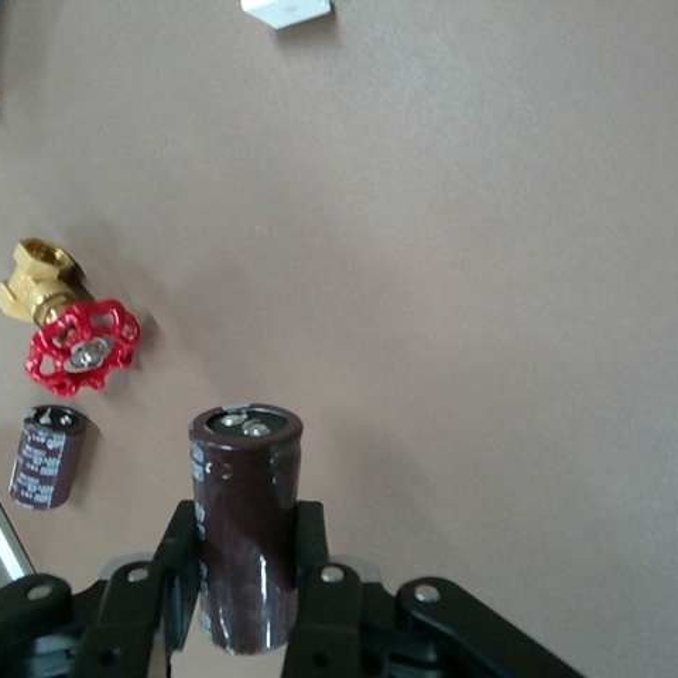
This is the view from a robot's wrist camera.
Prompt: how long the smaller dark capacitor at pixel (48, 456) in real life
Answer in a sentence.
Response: The longest visible dimension of the smaller dark capacitor at pixel (48, 456) is 2.0 inches.

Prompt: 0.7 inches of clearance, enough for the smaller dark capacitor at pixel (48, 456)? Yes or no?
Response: no

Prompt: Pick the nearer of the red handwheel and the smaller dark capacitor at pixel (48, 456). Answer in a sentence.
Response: From the camera's viewpoint, the closer of the red handwheel and the smaller dark capacitor at pixel (48, 456) is the red handwheel.

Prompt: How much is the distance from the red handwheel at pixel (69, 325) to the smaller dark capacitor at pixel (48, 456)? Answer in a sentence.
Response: From the red handwheel to the smaller dark capacitor at pixel (48, 456) it is 3.1 inches.

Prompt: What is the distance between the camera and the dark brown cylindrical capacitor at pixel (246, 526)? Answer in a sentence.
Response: The dark brown cylindrical capacitor at pixel (246, 526) is at a depth of 5.4 inches.

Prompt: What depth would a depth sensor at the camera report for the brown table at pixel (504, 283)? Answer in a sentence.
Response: The brown table lies at roughly 8.0 inches from the camera.

